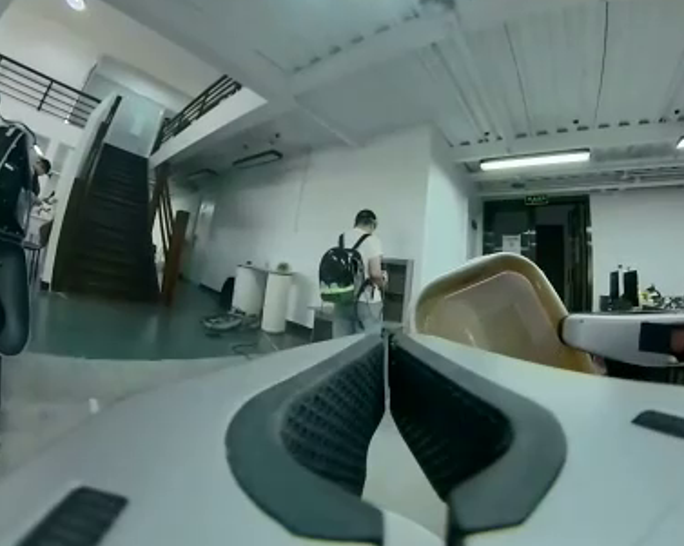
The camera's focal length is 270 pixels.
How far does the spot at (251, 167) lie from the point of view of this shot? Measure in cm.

About 534.2 cm

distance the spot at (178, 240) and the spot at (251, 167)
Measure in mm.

About 2279 mm

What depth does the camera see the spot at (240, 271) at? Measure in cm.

About 408.7 cm

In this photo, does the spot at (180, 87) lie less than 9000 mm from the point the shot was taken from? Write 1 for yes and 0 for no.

1

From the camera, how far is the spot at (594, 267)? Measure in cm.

About 367.2 cm

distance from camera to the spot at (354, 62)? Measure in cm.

About 184.0 cm

